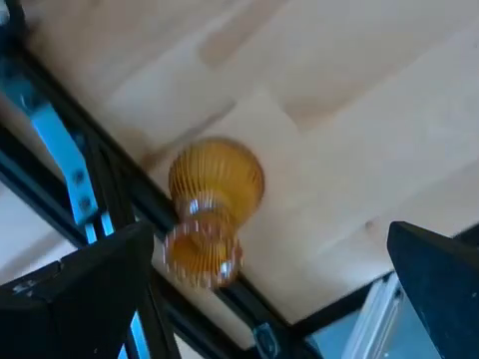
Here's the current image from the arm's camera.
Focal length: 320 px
(1) can u tell if the amber bottle-shaped holder at pixel <216, 175> is left or right of gripper
Solution: left
(2) How far must I push the gripper forward so the fingertips line up with the amber bottle-shaped holder at pixel <216, 175>? Answer in cm.
Solution: 11.5
